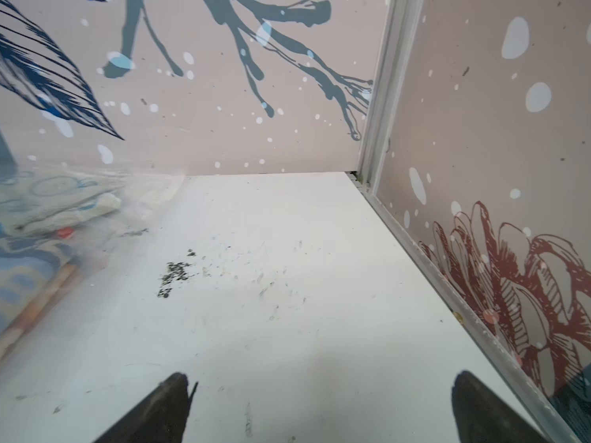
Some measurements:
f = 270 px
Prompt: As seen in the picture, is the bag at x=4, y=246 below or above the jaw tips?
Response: above

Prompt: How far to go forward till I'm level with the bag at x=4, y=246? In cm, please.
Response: 13.9 cm

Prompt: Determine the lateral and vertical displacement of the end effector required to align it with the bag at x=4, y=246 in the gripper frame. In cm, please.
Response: 28.0 cm to the left / 2.6 cm down

